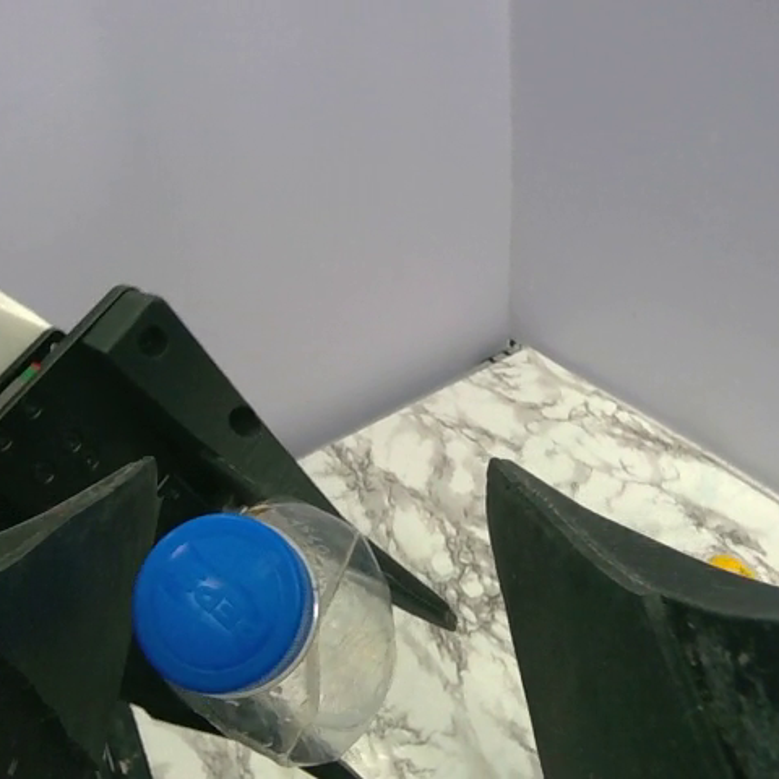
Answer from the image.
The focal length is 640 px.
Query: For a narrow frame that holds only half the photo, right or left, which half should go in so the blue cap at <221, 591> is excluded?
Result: Right
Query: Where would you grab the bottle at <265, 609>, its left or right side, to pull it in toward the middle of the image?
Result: Right
